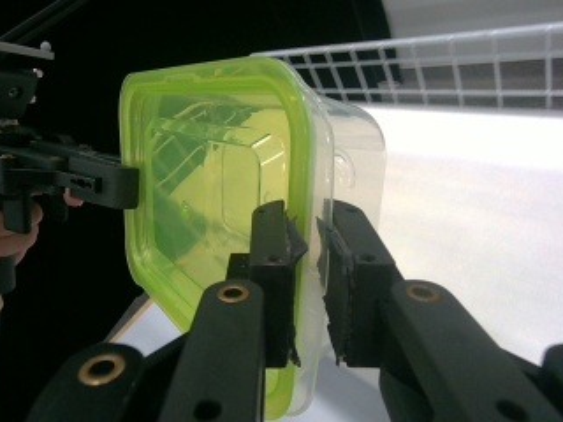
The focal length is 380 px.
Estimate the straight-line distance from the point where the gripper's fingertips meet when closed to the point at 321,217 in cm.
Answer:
1.5

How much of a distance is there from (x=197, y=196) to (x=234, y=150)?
0.040 m

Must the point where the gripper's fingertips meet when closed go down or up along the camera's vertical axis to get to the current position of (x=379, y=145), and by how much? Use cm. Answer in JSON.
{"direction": "up", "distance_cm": 3.7}

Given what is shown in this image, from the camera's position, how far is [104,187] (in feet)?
0.768

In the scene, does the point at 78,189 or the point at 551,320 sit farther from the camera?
the point at 551,320

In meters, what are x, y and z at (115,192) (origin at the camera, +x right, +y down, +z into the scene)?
(-0.103, -0.011, 0.234)

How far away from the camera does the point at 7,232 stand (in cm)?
24.9

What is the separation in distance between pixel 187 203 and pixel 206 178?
25mm

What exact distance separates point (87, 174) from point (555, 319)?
37.1 centimetres

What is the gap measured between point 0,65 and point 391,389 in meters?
0.281

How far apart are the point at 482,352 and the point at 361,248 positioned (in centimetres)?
3.1

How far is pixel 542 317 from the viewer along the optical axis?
0.322 m

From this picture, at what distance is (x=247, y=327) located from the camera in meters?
0.059

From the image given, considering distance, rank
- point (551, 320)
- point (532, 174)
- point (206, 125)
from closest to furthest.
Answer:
point (206, 125)
point (551, 320)
point (532, 174)

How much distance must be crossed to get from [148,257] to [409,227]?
0.296 m

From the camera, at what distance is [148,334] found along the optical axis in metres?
0.531

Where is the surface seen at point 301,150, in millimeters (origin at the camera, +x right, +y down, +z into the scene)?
(5, -15, 96)

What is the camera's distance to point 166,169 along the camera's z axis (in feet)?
0.733

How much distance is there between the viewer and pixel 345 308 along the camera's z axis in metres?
0.076

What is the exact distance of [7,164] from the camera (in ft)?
0.687

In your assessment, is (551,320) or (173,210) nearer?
(173,210)

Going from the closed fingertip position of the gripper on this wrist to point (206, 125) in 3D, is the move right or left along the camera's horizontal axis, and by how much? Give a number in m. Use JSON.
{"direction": "left", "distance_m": 0.044}

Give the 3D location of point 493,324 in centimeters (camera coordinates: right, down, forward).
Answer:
(18.4, 9.9, 33.5)

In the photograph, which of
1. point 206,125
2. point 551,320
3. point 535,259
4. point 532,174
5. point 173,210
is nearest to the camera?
point 206,125

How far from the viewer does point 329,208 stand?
100 millimetres

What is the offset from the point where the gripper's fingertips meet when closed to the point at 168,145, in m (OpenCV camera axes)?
(-0.071, -0.044, 0.105)

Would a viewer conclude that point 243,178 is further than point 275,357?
Yes
